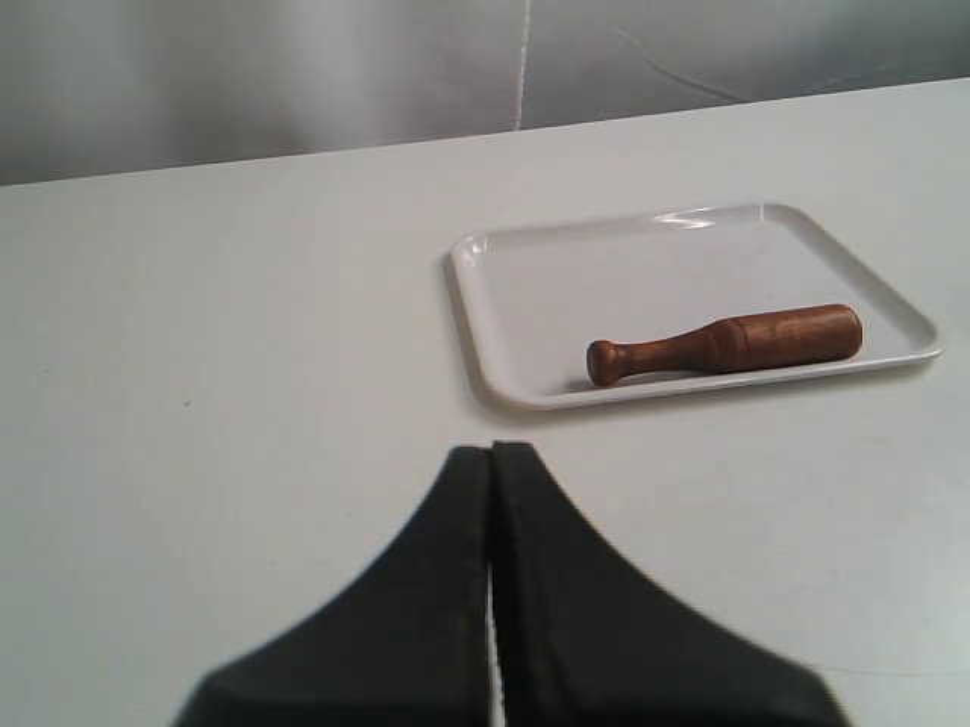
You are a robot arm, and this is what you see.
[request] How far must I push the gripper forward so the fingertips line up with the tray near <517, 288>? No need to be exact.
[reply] About 35 cm.
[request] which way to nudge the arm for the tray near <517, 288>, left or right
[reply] Right.
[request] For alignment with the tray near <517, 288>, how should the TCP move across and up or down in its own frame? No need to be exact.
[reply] 2 cm right / 7 cm down.
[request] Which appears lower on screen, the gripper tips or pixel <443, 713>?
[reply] Pixel <443, 713>.
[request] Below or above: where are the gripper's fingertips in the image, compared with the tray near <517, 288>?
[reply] Below.
